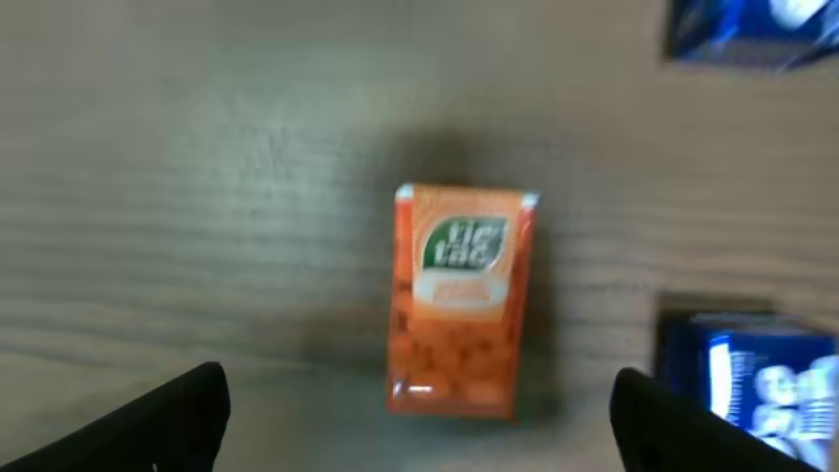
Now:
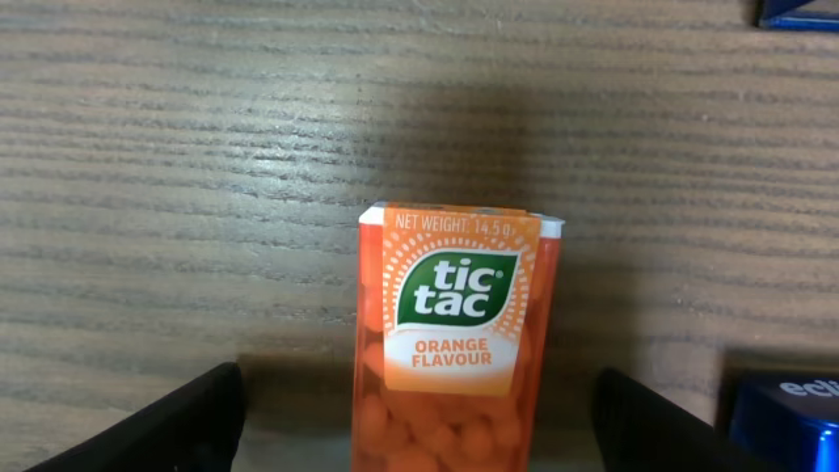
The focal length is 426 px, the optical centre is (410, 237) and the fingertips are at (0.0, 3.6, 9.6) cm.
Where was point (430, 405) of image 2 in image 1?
[446, 329]
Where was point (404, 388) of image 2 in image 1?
[428, 317]
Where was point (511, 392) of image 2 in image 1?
[504, 320]
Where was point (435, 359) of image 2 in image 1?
[450, 296]
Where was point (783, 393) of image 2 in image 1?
[695, 320]
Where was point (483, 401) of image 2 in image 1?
[484, 326]
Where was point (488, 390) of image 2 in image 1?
[487, 318]
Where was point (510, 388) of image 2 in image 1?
[503, 317]
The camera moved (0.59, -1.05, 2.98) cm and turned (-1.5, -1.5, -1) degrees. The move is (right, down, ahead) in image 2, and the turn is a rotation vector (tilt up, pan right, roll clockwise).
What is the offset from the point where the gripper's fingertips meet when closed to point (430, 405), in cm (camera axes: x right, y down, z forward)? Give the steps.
Same point in image 1: (446, 329)
Lens distortion: small
Corrected for the turn = (446, 329) rotated by (1.5, 1.5, 1) degrees = (456, 318)
Disparity in y = 318 - 405 = -87 px
Pixels from centre = 318 - 237 = 81 px
Depth = (focal length * move down - pixels from centre * move ahead) / disparity = (426 * (-1.05) - 81 * 2.98) / (-87) = (-447.3 - 241.38) / (-87) = -688.68 / (-87) = 7.9 cm
Right of the camera = (x - centre x) * depth / focal length = (430 - 410) * 7.9 / 426 = 0.4 cm
Down from the camera = (y - centre y) * depth / focal length = (405 - 237) * 7.9 / 426 = 3.1 cm
Offset = (right, down, depth) - fingertips = (0.4, 3.1, 7.9) - (0.0, 3.6, 9.6) = (0.4, -0.5, -1.7) cm
If I closed now, would that point be between the fingertips? maybe
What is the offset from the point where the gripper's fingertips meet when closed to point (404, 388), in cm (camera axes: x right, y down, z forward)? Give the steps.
Same point in image 1: (428, 317)
Lens distortion: small
Corrected for the turn = (428, 317) rotated by (1.5, 1.5, 1) degrees = (438, 306)
Disparity in y = 306 - 388 = -82 px
Pixels from centre = 306 - 237 = 69 px
Depth = (focal length * move down - pixels from centre * move ahead) / disparity = (426 * (-1.05) - 69 * 2.98) / (-82) = (-447.3 - 205.62) / (-82) = -652.92 / (-82) = 8.0 cm
Right of the camera = (x - centre x) * depth / focal length = (404 - 410) * 8.0 / 426 = -0.1 cm
Down from the camera = (y - centre y) * depth / focal length = (388 - 237) * 8.0 / 426 = 2.8 cm
Offset = (right, down, depth) - fingertips = (-0.1, 2.8, 8.0) - (0.0, 3.6, 9.6) = (-0.1, -0.8, -1.6) cm
If I closed now, would that point be between the fingertips? maybe
